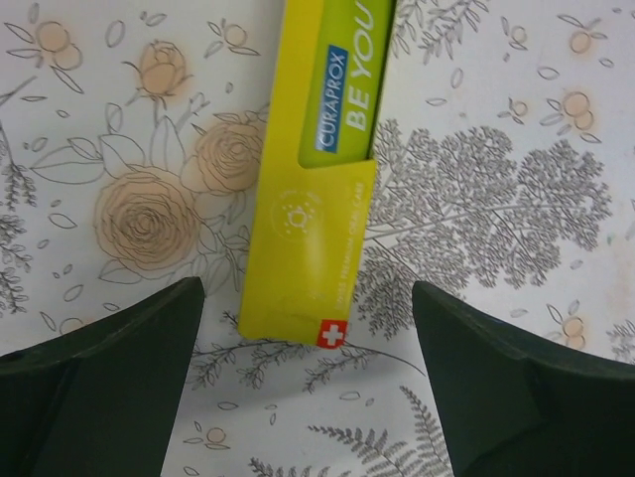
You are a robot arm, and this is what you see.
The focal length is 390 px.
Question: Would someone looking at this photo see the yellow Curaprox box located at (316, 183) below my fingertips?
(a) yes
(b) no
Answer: b

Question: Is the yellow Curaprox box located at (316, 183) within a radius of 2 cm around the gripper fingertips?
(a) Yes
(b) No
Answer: b

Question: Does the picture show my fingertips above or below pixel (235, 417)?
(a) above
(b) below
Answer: a

